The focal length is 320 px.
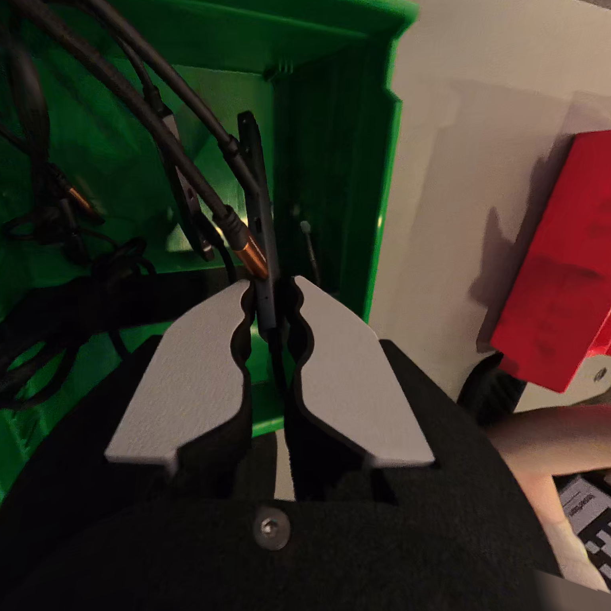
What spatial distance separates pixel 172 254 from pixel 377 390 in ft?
0.66

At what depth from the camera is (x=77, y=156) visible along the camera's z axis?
182 mm

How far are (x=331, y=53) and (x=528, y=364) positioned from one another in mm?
422

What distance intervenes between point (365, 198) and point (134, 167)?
148 mm

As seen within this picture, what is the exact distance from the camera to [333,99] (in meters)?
0.19

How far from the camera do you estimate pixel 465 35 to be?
0.877 feet

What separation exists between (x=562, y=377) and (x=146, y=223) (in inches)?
18.12

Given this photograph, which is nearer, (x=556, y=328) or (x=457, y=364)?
(x=556, y=328)

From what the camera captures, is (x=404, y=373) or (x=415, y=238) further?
(x=415, y=238)

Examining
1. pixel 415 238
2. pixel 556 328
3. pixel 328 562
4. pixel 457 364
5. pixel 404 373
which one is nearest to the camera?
pixel 328 562

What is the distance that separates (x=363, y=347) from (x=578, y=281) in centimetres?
39.5

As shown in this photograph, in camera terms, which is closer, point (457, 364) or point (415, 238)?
point (415, 238)

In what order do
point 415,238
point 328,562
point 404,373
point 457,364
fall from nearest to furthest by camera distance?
point 328,562 → point 404,373 → point 415,238 → point 457,364

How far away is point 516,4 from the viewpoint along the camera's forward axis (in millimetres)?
276

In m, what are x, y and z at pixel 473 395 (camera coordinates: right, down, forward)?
(0.242, 0.131, 0.497)

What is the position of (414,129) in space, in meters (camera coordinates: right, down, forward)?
(0.091, -0.150, 0.283)

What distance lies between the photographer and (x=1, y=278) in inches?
6.33

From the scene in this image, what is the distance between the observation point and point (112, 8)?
74 millimetres

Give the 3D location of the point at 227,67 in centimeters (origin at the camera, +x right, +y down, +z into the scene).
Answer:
(-5.0, -15.0, 19.7)

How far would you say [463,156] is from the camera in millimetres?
319

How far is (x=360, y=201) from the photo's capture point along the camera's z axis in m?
0.19

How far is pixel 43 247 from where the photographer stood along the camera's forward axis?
19.1 cm

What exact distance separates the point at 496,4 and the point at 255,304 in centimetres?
32.6
